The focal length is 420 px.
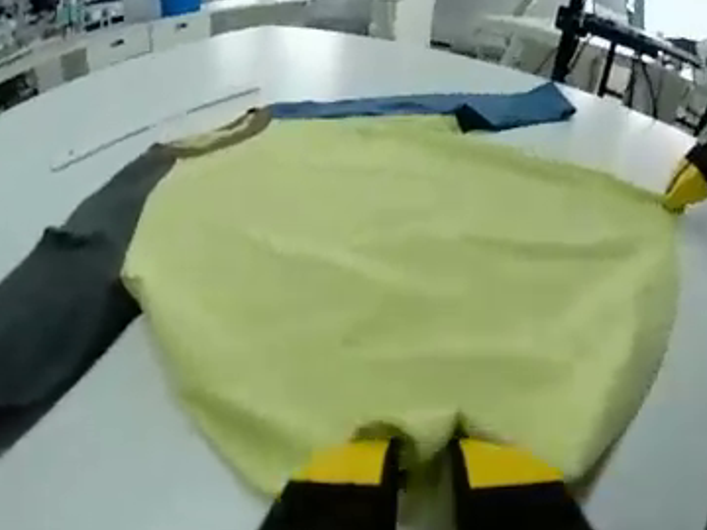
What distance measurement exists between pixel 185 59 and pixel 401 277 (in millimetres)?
765

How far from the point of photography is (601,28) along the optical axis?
0.621 m

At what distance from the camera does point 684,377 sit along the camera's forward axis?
162 millimetres

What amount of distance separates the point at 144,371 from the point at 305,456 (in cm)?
9.5

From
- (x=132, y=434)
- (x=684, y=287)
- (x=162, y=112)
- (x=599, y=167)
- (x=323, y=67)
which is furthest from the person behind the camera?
(x=323, y=67)

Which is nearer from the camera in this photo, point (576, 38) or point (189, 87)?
point (189, 87)

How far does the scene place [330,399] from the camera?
164mm

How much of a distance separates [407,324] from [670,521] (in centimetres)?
15.2

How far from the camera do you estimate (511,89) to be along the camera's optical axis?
1.822ft

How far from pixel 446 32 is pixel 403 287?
4.937m

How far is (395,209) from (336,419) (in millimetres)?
156

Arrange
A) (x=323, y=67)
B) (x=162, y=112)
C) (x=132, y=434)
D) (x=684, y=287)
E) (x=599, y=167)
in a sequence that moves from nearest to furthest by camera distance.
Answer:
(x=132, y=434) → (x=684, y=287) → (x=599, y=167) → (x=162, y=112) → (x=323, y=67)

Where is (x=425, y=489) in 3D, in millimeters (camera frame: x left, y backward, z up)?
(-22, -126, -77)

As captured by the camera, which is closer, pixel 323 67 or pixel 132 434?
pixel 132 434

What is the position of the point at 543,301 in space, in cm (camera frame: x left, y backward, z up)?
(-10.1, -20.5, -1.9)

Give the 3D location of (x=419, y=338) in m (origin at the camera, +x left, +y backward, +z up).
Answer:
(-0.030, -0.186, -0.034)

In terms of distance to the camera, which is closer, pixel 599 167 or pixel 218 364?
pixel 218 364

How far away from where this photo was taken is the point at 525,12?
2.440m

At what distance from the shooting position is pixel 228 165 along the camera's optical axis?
0.328 m

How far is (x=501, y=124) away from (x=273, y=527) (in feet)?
1.452

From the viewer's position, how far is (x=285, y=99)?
0.486 metres

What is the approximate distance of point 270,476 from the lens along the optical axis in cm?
14.0

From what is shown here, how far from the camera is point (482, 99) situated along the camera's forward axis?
48.1cm
